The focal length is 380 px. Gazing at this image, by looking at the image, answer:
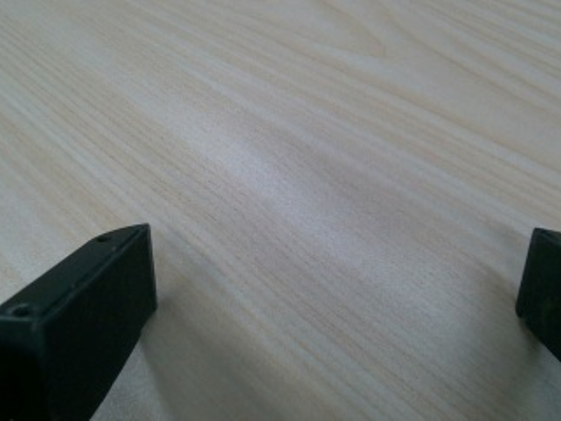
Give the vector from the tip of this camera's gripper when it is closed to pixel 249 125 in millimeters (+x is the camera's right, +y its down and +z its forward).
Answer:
(-24, -34, 12)

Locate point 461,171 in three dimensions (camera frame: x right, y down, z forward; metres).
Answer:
(0.055, -0.012, 0.113)

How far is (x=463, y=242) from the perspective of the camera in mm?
102

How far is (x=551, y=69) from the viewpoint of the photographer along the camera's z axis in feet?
0.43

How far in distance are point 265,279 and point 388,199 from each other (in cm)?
4.2

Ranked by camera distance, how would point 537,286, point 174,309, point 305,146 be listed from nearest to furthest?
point 537,286 < point 174,309 < point 305,146

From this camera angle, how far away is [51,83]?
137mm

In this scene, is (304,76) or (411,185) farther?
(304,76)

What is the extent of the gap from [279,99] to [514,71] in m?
0.08

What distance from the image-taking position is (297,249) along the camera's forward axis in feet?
0.34

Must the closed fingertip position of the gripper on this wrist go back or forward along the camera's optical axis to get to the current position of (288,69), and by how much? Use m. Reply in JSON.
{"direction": "forward", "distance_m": 0.023}

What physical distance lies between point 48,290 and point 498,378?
9.4 cm

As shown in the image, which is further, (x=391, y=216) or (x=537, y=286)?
(x=391, y=216)

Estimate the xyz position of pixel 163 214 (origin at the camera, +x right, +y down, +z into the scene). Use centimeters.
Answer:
(-3.3, 0.1, 11.1)

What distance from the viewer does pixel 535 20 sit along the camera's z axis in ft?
0.47

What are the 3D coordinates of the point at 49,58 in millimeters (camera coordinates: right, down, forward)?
(-84, -56, 142)

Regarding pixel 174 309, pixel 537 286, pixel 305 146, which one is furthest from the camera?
pixel 305 146

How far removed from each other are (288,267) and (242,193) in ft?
0.09

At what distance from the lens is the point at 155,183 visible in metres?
0.12

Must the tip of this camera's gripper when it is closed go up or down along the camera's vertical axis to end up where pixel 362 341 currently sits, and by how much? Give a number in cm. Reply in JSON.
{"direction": "down", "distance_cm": 2.5}

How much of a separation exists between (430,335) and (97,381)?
73 millimetres

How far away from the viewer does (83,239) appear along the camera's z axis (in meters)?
0.11

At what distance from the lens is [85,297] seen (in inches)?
2.27

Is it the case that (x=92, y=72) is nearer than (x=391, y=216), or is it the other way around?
(x=391, y=216)

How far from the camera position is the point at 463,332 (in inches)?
3.61

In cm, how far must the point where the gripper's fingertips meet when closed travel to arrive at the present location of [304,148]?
2.8

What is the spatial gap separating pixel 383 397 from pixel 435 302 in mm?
27
